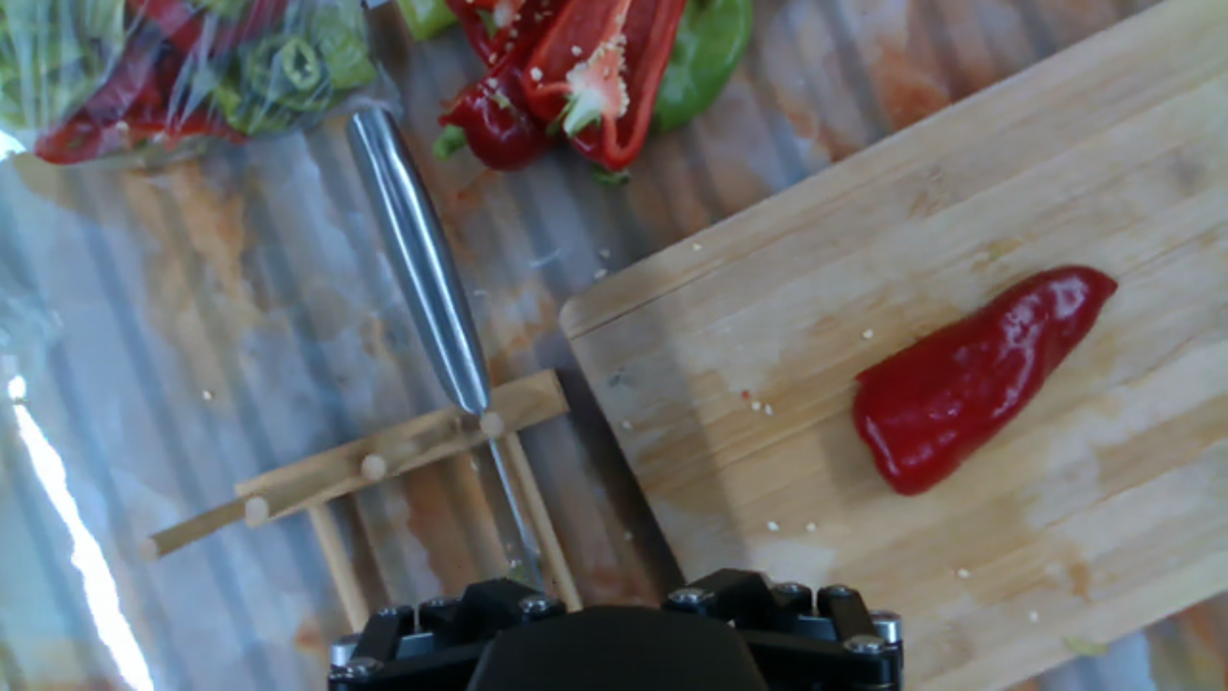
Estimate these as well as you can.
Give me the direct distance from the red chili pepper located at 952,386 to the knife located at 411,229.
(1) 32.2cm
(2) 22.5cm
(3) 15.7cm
(2) 22.5cm
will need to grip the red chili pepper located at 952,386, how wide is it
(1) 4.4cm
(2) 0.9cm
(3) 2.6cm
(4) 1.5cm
(1) 4.4cm
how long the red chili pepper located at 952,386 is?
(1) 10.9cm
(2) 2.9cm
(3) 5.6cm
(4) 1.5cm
(1) 10.9cm
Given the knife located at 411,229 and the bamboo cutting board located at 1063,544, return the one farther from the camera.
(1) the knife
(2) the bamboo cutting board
(2) the bamboo cutting board
